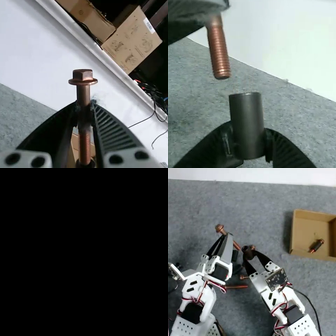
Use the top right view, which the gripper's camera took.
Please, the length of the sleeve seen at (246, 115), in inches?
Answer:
1.5 inches.
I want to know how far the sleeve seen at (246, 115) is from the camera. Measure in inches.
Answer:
4.9 inches.
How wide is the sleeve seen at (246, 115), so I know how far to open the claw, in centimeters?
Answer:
1.9 centimeters.
